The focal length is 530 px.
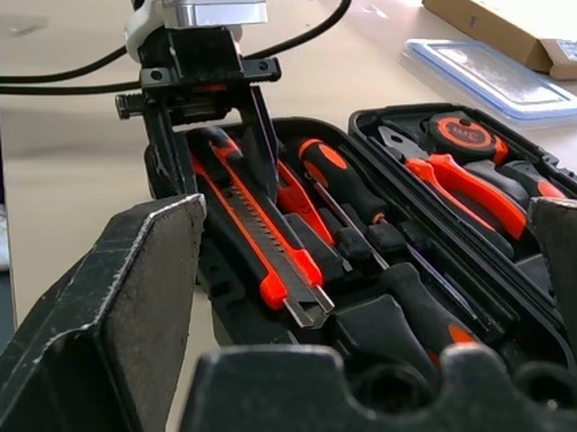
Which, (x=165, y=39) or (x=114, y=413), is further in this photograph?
(x=165, y=39)

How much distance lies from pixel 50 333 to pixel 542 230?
83mm

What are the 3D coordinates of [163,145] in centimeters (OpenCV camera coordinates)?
(-6.2, -3.6, 27.0)

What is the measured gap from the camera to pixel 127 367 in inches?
2.56

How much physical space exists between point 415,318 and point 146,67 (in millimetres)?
190

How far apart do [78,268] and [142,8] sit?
227 mm

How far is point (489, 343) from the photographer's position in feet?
0.80

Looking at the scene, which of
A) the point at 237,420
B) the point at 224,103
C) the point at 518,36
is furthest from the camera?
the point at 518,36

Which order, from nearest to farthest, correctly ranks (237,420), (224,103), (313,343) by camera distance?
(237,420) → (313,343) → (224,103)

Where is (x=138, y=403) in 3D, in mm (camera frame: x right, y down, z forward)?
(-18, 23, 67)

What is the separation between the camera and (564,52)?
616mm

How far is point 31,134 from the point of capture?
0.36 m

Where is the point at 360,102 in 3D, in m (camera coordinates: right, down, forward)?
(0.069, -0.109, 0.497)

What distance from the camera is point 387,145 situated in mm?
377

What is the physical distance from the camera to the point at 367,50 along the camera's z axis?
0.64 metres

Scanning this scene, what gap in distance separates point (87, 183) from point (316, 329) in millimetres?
177

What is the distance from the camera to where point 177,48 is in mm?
260

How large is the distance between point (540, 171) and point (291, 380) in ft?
1.26

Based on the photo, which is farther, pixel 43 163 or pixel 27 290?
pixel 43 163

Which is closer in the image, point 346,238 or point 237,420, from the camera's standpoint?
point 237,420

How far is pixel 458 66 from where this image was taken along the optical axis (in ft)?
1.95

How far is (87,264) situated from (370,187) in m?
0.27

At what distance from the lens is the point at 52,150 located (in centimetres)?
35.0
